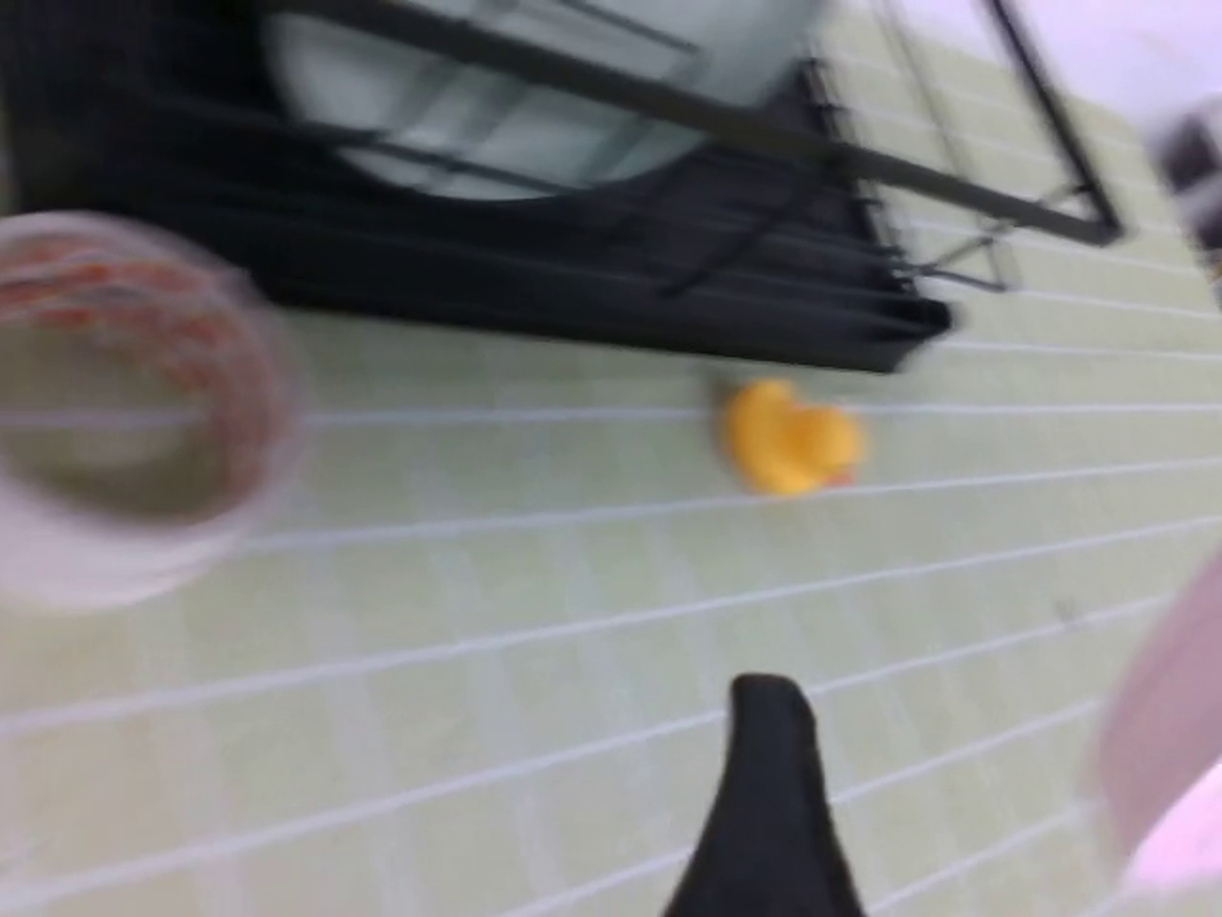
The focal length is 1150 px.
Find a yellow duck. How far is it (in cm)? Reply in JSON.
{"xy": [791, 447], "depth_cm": 47.3}
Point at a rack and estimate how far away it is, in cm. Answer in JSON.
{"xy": [799, 230], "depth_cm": 55.1}
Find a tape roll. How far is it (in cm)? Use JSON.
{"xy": [125, 285], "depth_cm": 31.4}
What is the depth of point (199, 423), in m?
0.334
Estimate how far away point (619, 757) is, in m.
0.382
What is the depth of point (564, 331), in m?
0.444
